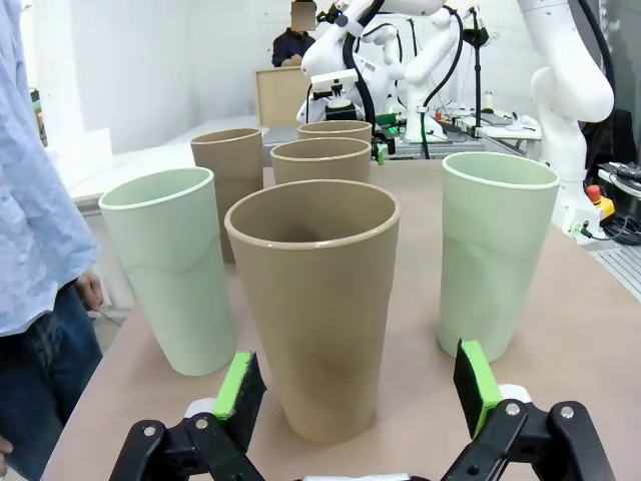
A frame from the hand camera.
Operator: Could you tell me how far apart point x=44, y=352 and point x=54, y=206 really are?
Robot: 21.5 centimeters
Operator: which is nearer, point x=44, y=352 or point x=170, y=178
Robot: Point x=170, y=178, by the look of it.
Operator: Find the distance between point x=380, y=398 and the camera.
Robot: Maybe 27.4 centimeters.
Operator: what depth is point x=537, y=381 at
Robot: Maybe 26.5 centimeters.
Operator: So which is further, point x=473, y=166 or point x=54, y=206?
Robot: The farther one is point x=54, y=206.
Operator: distance from camera to point x=443, y=410?
Robot: Estimated at 25.5 centimeters.
